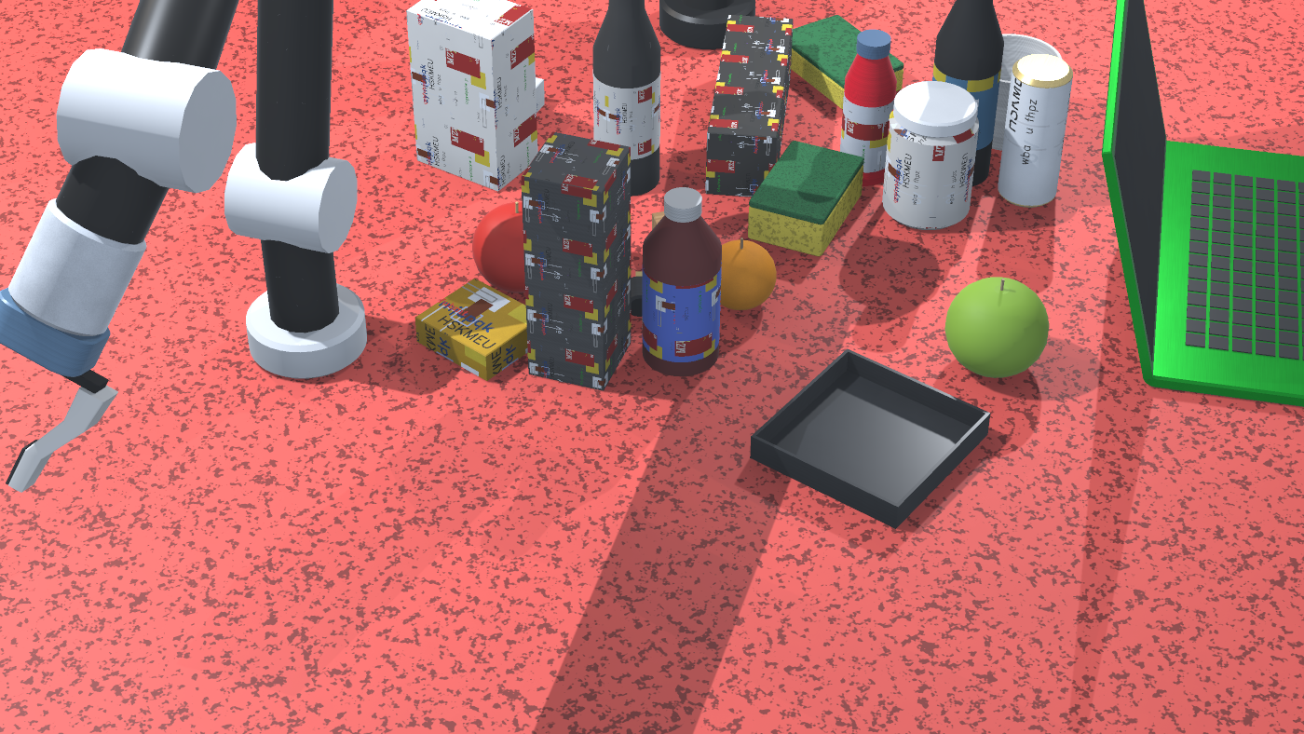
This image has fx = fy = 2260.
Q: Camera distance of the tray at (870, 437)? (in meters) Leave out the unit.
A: 1.80
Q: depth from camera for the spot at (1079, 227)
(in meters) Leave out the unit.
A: 2.02
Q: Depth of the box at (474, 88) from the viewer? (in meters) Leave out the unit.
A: 2.01
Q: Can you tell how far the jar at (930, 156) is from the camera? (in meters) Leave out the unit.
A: 1.96
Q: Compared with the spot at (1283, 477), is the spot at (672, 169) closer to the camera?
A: no
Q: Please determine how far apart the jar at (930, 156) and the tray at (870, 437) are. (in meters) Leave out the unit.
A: 0.30
